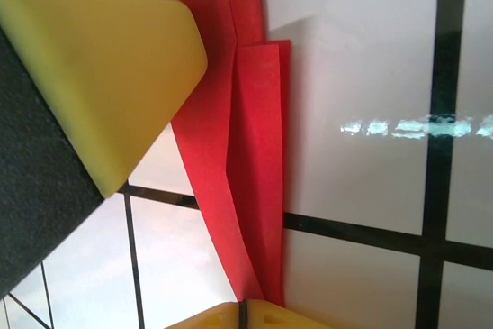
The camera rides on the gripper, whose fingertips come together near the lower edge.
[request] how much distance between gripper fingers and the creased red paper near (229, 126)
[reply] Distance is 5 cm.
